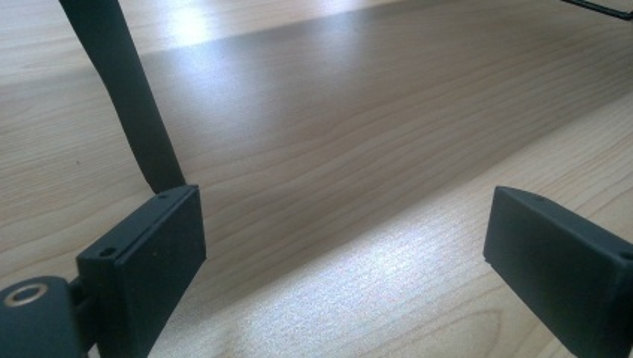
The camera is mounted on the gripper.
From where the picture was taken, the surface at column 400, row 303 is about 12.5 cm away.
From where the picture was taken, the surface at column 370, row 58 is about 25.9 cm away.
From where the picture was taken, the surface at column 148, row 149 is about 13.1 cm away.
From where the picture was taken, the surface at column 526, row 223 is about 8.4 cm away.
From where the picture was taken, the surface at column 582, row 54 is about 27.4 cm away.
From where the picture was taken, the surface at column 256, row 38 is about 27.9 cm away.
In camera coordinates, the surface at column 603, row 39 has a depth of 29.5 cm.
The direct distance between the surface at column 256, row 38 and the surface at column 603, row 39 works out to 31.6 cm.
